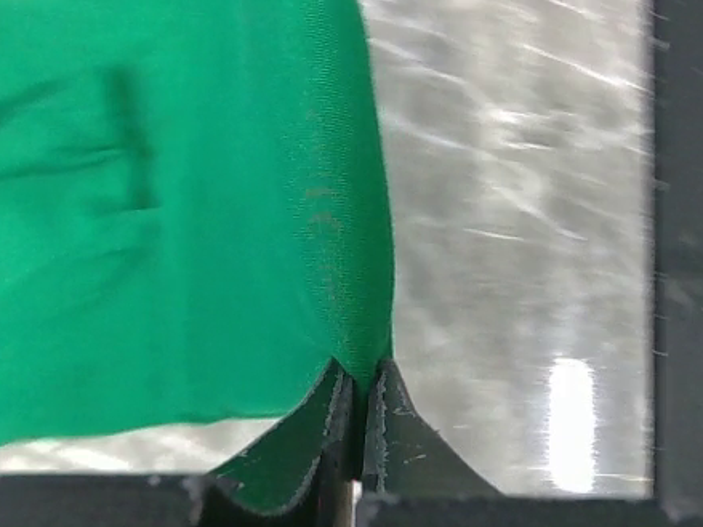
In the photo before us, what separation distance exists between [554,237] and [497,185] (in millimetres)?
35

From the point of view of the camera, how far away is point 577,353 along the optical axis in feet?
0.876

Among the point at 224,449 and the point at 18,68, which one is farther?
the point at 18,68

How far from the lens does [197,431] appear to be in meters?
0.286

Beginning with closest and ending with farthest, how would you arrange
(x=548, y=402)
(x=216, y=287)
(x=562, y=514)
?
(x=562, y=514) → (x=548, y=402) → (x=216, y=287)

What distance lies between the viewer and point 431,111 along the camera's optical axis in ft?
0.944

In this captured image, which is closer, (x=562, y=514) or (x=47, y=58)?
(x=562, y=514)

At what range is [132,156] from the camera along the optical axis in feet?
0.984

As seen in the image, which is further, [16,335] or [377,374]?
[16,335]

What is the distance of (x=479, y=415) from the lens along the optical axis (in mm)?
270

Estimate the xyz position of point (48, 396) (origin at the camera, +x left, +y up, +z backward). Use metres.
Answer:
(0.139, -0.062, -0.294)

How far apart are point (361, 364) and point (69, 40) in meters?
0.256

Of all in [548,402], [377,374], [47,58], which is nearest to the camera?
[377,374]

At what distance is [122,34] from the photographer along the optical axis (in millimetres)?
309

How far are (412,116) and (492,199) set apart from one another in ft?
0.173

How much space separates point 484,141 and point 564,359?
4.08 inches

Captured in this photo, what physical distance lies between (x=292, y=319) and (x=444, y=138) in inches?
4.18

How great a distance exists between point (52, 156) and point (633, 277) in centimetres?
27.1

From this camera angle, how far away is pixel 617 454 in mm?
260

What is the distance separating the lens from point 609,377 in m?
0.264

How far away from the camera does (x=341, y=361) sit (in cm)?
13.7

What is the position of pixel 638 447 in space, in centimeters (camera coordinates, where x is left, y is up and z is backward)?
(-12.4, -8.0, -25.9)

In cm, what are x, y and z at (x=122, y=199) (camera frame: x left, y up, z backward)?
(10.5, 2.9, -29.8)
